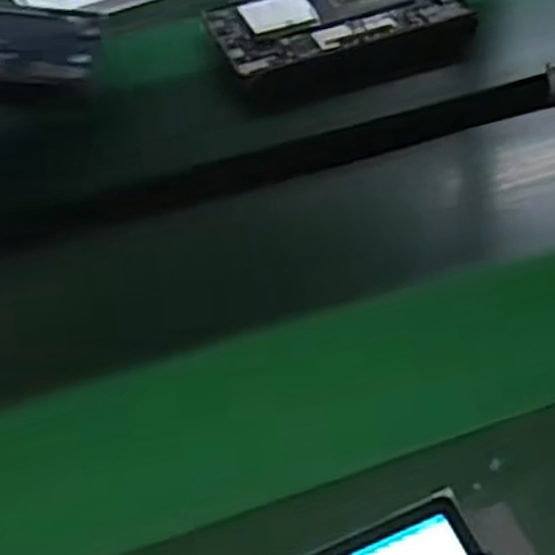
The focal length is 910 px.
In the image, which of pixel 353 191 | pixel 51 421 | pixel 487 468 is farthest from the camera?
pixel 353 191

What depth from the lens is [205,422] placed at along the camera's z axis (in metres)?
0.81

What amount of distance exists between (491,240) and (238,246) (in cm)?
24.4

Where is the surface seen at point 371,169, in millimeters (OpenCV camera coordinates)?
(91, -105, 871)

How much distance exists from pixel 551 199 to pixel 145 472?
17.54 inches

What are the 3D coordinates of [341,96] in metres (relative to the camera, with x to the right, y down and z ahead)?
(0.064, -0.179, 0.882)

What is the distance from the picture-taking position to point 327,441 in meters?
0.81

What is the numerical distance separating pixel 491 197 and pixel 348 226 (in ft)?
0.47

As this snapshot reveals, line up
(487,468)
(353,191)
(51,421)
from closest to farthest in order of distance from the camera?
(487,468), (51,421), (353,191)

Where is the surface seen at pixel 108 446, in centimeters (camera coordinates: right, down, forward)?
(-14.1, 14.1, 78.5)

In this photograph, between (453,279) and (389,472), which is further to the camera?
(453,279)

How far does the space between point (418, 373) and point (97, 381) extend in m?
0.28

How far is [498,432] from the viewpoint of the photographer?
558mm

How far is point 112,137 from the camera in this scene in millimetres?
822

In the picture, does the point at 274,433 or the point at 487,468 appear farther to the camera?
the point at 274,433

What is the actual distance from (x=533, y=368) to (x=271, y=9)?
46.1 cm

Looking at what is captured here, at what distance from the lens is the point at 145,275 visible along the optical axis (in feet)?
2.71

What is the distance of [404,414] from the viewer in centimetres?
80.8

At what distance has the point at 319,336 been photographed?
0.84 meters

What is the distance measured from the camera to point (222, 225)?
0.85 meters

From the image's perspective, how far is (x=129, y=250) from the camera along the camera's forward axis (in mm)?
823

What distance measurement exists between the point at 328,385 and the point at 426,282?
129mm

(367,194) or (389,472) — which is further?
(367,194)
